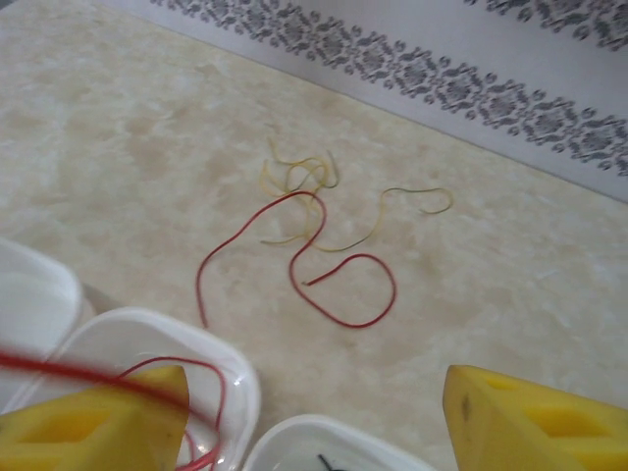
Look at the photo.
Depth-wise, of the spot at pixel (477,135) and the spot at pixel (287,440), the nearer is the spot at pixel (287,440).
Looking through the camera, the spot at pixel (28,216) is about 430 millimetres away.
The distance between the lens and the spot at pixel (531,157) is 523 millimetres.
